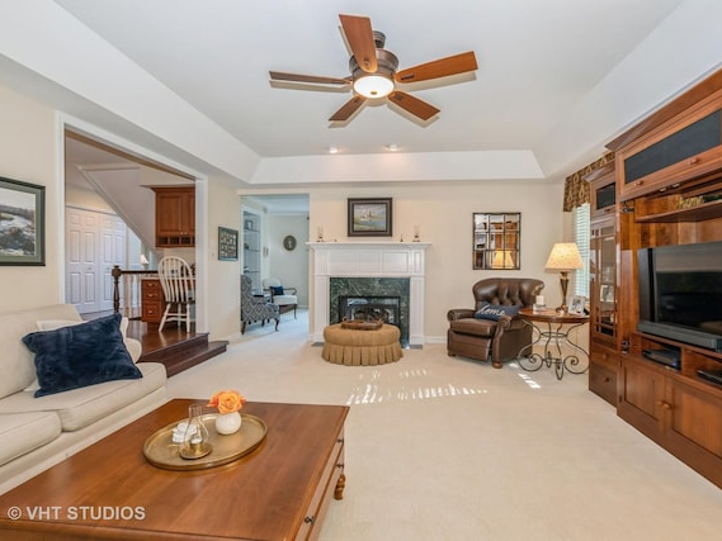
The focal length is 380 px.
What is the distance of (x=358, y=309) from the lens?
6.00m

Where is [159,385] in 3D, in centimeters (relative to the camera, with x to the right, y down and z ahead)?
(-154, 88, 291)

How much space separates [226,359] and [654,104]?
16.9 ft

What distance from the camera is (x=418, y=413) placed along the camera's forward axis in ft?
10.1

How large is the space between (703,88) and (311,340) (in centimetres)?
525

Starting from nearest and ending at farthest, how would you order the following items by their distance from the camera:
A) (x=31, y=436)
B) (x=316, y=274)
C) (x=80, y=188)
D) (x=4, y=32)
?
(x=31, y=436) → (x=4, y=32) → (x=316, y=274) → (x=80, y=188)

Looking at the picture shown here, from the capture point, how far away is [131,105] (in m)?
3.29

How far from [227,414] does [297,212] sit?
8.42 meters

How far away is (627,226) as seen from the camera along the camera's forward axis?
2952 millimetres

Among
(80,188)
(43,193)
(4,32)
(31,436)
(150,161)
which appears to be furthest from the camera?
(80,188)

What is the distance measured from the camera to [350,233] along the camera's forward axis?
605 cm

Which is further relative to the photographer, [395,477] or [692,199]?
[692,199]

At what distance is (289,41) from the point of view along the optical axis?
277 centimetres

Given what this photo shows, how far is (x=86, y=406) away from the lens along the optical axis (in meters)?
2.24

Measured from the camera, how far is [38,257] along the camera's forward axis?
310 centimetres

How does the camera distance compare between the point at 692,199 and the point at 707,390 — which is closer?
the point at 707,390

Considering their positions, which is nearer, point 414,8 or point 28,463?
point 28,463

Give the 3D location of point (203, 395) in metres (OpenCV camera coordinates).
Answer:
(-1.48, 1.18, 3.58)

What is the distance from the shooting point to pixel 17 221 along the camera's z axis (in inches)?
116

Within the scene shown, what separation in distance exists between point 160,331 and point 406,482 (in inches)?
180

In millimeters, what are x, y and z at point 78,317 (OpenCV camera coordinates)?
(-2231, 371, 3023)

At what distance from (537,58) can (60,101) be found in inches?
148

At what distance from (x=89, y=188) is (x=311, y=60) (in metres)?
6.65
